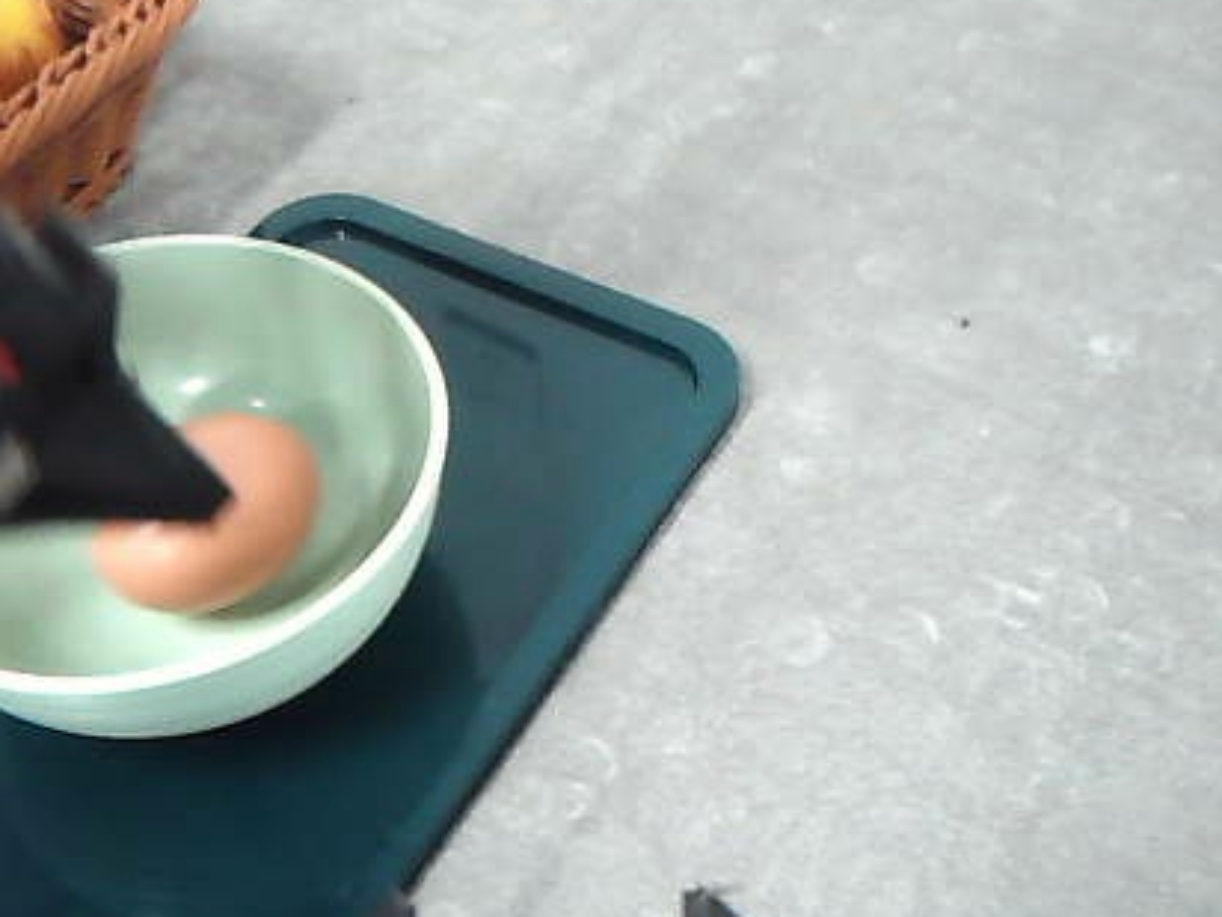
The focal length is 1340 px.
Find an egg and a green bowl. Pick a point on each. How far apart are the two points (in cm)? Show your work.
Egg: pixel (212, 562), depth: about 30.1 cm
Green bowl: pixel (232, 321), depth: about 33.3 cm
Gap across the image: about 6.1 cm
Depth gap = 33.3 - 30.1 = 3.2 cm
Distance = sqrt(gap across the image^2 + depth gap^2) = sqrt(6.1^2 + 3.2^2) = 6.9 cm
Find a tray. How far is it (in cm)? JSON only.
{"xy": [54, 915], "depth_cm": 29.3}
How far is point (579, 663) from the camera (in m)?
0.332
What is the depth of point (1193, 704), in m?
0.321
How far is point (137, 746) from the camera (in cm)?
31.6
